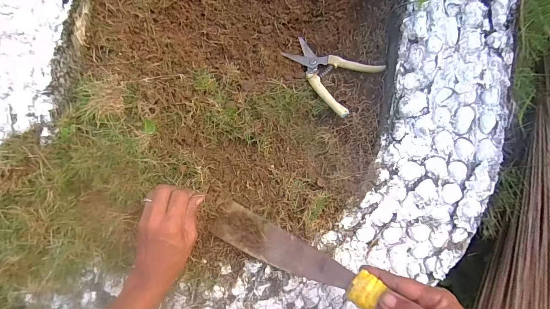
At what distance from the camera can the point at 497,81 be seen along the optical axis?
0.433m

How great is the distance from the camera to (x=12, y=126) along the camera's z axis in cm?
43.3

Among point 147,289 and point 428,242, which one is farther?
point 428,242

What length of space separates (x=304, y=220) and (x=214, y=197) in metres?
0.131

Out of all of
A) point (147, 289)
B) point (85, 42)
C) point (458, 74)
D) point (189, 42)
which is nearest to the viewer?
point (147, 289)

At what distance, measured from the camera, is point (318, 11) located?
57.0 centimetres

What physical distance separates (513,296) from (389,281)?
300mm

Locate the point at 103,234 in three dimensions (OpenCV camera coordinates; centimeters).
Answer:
(-22.7, 10.7, 40.7)

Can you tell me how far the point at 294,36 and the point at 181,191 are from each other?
0.357m

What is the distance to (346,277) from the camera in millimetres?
333

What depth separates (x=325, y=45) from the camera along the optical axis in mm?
545

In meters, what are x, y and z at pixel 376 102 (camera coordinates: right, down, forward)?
(0.160, -0.082, 0.483)

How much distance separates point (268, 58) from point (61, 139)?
0.343 metres

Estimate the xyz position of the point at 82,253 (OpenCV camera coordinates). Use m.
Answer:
(-0.249, 0.128, 0.397)

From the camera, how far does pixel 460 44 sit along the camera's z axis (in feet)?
1.449

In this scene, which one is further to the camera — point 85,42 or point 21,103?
point 85,42

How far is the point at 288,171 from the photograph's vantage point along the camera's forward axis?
47.3 cm

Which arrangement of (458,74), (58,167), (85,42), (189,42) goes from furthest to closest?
(189,42), (85,42), (458,74), (58,167)

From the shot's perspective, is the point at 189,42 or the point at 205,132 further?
the point at 189,42

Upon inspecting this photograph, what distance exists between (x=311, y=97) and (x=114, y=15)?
1.164ft

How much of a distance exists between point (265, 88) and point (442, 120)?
0.903ft

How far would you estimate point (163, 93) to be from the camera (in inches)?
19.53

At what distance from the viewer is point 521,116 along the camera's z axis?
469 mm
